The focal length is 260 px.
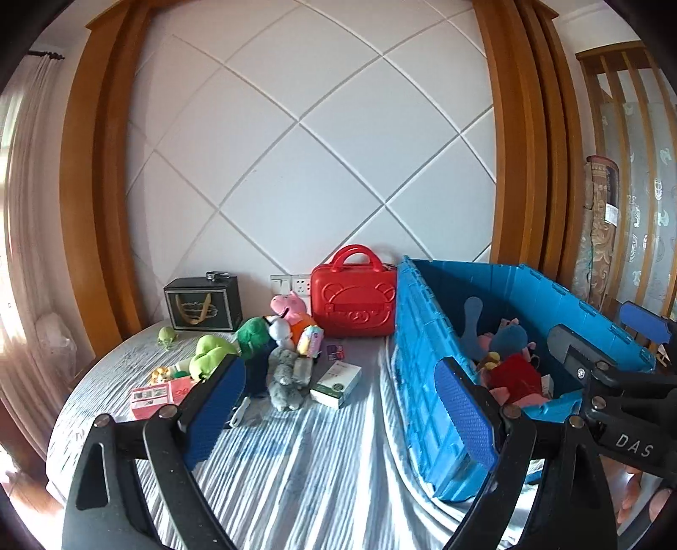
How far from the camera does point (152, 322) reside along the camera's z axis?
991mm

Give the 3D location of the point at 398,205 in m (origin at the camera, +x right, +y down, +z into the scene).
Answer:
(0.218, -0.287, 0.875)

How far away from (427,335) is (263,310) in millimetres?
766

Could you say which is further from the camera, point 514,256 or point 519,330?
point 514,256

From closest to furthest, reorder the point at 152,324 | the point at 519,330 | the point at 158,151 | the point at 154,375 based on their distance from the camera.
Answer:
the point at 519,330, the point at 154,375, the point at 158,151, the point at 152,324

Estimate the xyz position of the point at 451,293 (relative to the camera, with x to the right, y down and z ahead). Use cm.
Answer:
(33.7, 2.0, 71.7)

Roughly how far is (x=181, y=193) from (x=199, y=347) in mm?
596

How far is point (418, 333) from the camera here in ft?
1.345

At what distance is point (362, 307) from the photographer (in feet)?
2.670

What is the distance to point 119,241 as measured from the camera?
0.747m

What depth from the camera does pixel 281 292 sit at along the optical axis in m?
0.958

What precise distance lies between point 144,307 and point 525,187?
1.658 m

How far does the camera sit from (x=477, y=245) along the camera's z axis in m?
0.935

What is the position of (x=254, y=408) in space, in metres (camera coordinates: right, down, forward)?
(-0.201, 0.296, 0.561)

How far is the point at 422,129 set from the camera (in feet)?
2.545

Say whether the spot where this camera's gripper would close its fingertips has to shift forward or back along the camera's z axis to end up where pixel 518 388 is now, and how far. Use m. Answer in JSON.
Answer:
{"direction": "forward", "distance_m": 0.182}

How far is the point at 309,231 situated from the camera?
2.938 feet

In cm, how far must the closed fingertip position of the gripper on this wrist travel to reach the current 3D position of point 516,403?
35.0

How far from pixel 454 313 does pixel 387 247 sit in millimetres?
344

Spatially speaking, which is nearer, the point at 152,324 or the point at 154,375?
the point at 154,375

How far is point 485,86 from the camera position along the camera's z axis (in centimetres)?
69.0

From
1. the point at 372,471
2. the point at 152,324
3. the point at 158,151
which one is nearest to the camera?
the point at 372,471

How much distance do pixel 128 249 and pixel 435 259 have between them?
1.245 metres

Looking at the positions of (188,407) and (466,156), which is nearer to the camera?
(188,407)

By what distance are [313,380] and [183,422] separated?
60.9 centimetres

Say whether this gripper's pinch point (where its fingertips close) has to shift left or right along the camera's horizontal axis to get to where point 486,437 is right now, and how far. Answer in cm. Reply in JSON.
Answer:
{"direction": "right", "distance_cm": 4.8}

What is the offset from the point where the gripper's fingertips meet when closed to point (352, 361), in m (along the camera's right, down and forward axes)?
(0.044, 0.184, 0.613)
